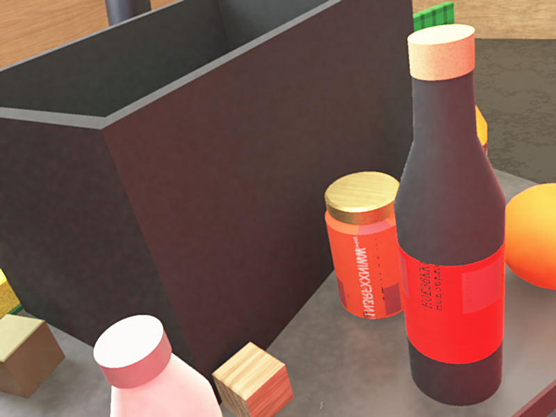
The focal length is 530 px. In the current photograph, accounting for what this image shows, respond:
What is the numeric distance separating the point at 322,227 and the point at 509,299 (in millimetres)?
159

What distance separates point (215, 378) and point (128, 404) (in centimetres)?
14.1

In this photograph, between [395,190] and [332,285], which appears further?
[332,285]

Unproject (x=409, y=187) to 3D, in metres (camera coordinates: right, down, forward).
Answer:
(0.070, -0.011, 0.282)

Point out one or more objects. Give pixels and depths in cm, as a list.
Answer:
- cube (26, 354): 42.0 cm
- bottle (450, 228): 27.1 cm
- jar (365, 243): 37.7 cm

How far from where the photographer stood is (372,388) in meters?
0.366

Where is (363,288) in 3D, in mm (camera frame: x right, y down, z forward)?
(65, 60, 400)

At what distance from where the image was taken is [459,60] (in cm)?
24.1

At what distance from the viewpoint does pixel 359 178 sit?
40.1 centimetres

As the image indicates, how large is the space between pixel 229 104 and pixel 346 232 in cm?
12.3

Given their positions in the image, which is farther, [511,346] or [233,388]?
[511,346]

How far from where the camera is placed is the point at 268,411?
14.00 inches

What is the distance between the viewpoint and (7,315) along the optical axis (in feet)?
1.479

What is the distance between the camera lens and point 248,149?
360mm

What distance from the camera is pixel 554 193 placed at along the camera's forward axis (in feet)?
1.268

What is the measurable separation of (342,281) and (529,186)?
0.831ft

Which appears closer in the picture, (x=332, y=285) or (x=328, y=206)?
(x=328, y=206)

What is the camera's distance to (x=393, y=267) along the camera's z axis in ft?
1.284
